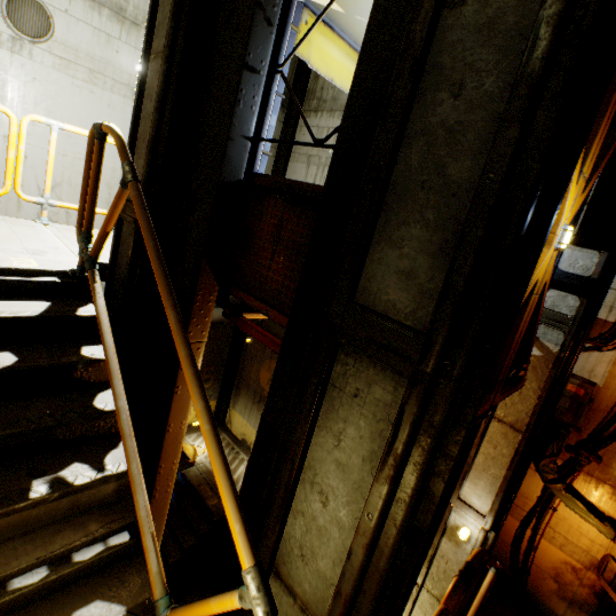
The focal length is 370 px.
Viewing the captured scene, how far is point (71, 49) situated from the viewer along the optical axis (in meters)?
7.42

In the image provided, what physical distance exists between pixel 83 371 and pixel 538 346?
16.7 feet

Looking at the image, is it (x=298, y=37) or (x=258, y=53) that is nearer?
(x=258, y=53)

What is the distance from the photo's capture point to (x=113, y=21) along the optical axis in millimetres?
7703

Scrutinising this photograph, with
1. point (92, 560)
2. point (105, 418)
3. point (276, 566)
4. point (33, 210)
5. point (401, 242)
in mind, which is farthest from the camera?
point (33, 210)

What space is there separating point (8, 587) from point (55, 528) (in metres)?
0.33

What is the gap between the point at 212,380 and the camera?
44.1 ft

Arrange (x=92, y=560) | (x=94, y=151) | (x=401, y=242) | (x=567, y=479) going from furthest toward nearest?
(x=567, y=479) > (x=94, y=151) > (x=92, y=560) > (x=401, y=242)

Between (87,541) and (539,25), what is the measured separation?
3.45 metres

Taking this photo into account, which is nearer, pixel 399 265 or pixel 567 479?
pixel 399 265

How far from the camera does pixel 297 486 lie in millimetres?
2060

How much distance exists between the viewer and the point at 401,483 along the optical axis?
1644 mm

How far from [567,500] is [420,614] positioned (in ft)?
10.5

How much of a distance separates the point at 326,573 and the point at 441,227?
179cm

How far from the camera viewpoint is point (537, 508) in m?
6.97

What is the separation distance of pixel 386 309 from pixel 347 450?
0.73 meters

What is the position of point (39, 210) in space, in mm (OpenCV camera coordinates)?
(-5946, -2191, 8101)

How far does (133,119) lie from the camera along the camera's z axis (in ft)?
11.5

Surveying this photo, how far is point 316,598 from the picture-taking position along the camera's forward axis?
1972 mm

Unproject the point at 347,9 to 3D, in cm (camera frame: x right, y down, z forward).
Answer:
(43, -326, 385)

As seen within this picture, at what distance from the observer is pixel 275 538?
2.10 m

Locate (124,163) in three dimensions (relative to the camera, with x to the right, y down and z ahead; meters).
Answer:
(-1.33, -1.06, 2.63)

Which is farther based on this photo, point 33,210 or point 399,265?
point 33,210
